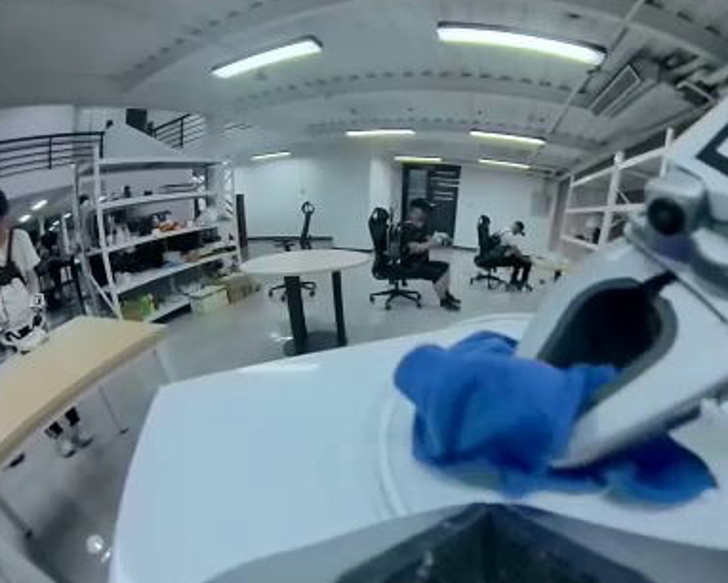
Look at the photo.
Prompt: Tell me the distance between the camera and point x=218, y=231.
Response: ~13.1 ft

Prompt: Depth reading at point x=702, y=242?
Response: ~0.2 ft

Prompt: Quick one: depth of point x=235, y=347?
Response: ~8.8 ft

Prompt: What's the distance to point x=639, y=380 from the camera position?
Response: ~0.2 ft

Prompt: Quick one: depth of point x=559, y=341?
Response: ~0.4 ft

